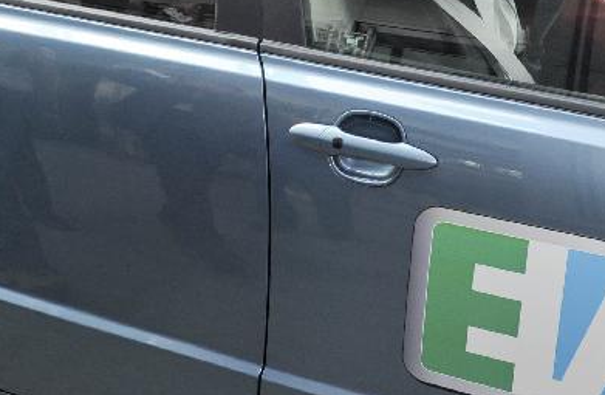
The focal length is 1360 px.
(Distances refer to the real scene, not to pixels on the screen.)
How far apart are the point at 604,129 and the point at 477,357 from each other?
404 millimetres

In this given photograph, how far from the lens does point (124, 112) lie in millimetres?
2449

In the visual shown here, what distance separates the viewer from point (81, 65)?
8.23 ft

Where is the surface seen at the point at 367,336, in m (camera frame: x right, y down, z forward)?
(0.11, 0.23, 2.25)

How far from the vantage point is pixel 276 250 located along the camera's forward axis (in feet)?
7.56

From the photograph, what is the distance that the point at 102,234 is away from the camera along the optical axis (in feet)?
8.23

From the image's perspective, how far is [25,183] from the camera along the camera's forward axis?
2.57 metres

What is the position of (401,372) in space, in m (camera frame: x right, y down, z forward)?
(0.16, 0.28, 2.23)

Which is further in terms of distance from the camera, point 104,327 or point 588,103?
point 104,327

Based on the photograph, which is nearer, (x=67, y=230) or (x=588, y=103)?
(x=588, y=103)

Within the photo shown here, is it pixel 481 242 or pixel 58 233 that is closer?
pixel 481 242

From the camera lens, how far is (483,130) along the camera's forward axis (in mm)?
2130

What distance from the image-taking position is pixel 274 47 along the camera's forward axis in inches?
92.6

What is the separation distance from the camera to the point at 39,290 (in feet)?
8.63

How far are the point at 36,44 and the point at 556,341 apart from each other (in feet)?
3.72

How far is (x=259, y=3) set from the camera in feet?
7.82

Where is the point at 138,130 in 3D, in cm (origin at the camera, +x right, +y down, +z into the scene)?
(-30, -12, 244)

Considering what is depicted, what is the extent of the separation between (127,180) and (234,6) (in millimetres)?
368

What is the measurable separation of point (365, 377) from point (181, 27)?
0.72 m

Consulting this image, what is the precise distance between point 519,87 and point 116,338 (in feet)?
2.96

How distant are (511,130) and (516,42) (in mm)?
187
